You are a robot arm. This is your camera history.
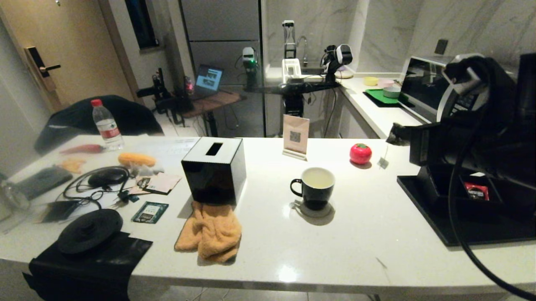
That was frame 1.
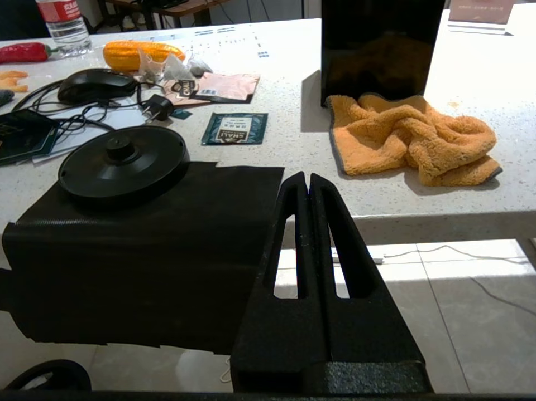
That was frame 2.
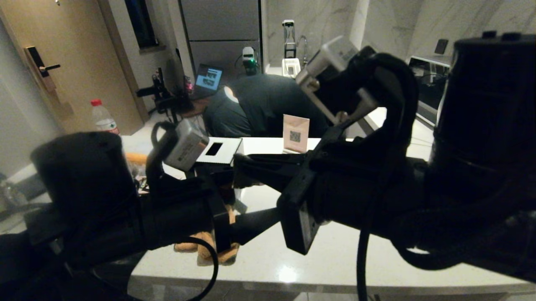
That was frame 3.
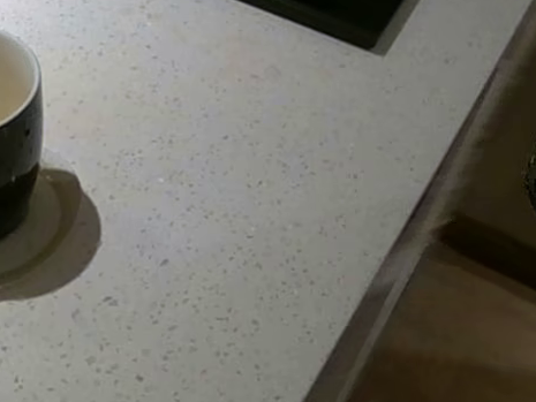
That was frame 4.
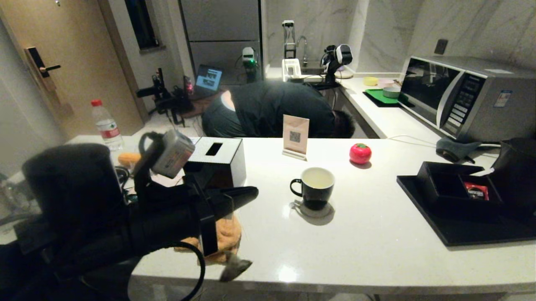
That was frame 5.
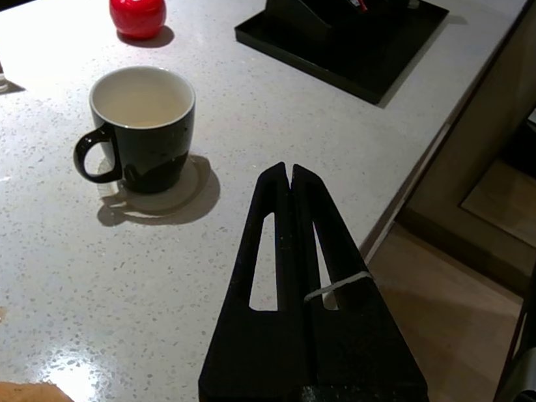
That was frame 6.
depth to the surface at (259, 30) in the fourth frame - 574 mm
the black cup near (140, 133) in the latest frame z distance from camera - 345 mm
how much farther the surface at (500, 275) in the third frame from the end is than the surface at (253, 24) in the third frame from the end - 898 mm
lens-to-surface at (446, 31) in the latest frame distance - 743 mm
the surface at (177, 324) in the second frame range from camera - 367 mm
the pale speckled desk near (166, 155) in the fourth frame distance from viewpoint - 477 mm
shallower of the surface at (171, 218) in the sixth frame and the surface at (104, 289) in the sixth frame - The surface at (104, 289) in the sixth frame
